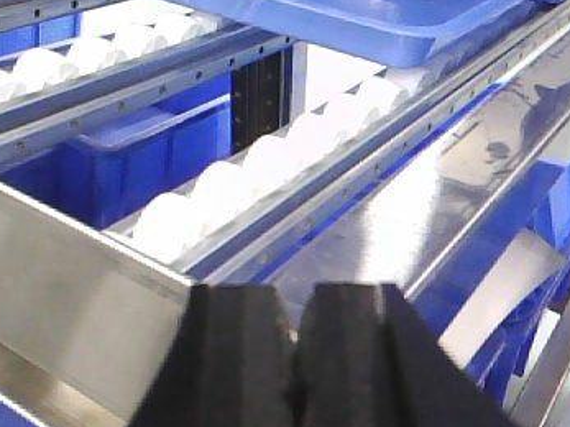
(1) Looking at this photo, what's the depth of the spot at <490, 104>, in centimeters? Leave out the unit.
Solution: 39.7
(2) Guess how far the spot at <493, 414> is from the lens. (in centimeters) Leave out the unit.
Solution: 8.4
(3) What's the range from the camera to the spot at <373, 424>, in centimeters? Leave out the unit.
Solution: 8.8
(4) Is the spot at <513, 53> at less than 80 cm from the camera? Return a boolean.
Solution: true
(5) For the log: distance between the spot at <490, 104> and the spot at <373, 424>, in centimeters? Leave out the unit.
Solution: 33.1
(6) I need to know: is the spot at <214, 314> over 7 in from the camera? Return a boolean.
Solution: false
